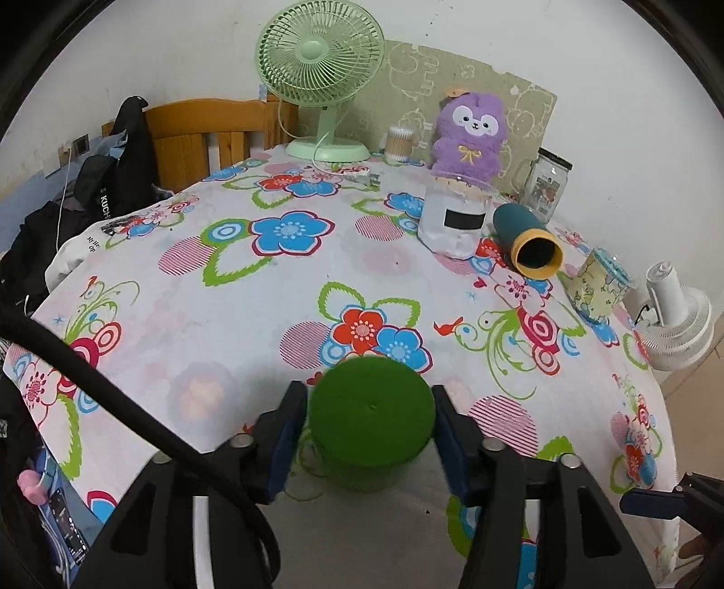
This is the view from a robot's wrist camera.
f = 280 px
Find the depth of the spot at pixel (173, 291). Measure in mm. Return JSON.

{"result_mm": 184}

Checking: how far is the spot at pixel (249, 399) from my camera right now? Measure in mm. Return JSON.

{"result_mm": 140}

Is it the case that the spot at pixel (438, 100) is closer to the camera than the spot at pixel (441, 411)? Return JSON.

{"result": false}

The spot at pixel (489, 350) and the spot at pixel (370, 538): which one is nearer to the camera? Return JSON.

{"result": "spot at pixel (370, 538)"}

How far away does the spot at pixel (391, 513) sit from the point where this was shot? Measure in mm. Return JSON.

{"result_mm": 109}

Let me check the distance from the spot at pixel (489, 350) to the spot at pixel (438, 100). Measure in mm. Return JSON.

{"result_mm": 553}

